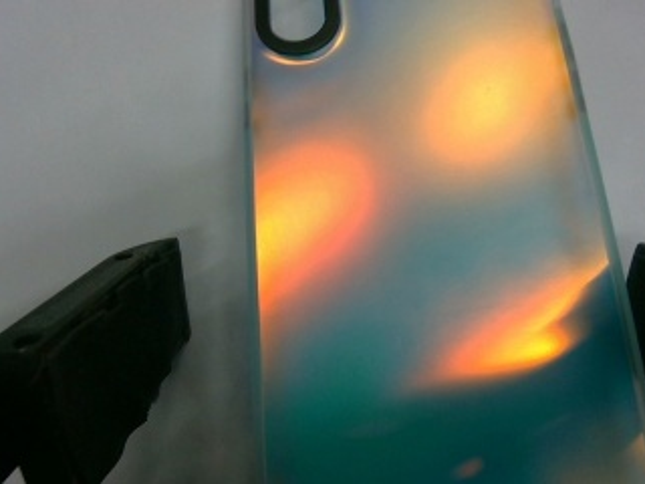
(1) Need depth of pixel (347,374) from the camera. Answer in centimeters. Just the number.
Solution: 8
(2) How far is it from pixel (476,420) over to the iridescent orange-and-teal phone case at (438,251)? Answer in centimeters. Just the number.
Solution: 3
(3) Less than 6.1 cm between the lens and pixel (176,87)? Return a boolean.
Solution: False
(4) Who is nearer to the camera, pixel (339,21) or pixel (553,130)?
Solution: pixel (553,130)
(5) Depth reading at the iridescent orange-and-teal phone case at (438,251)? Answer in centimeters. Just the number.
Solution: 8
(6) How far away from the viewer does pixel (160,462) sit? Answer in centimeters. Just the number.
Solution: 9
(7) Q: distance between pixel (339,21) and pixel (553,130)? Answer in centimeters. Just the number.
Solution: 6
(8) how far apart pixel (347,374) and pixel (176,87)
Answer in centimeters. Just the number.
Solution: 8
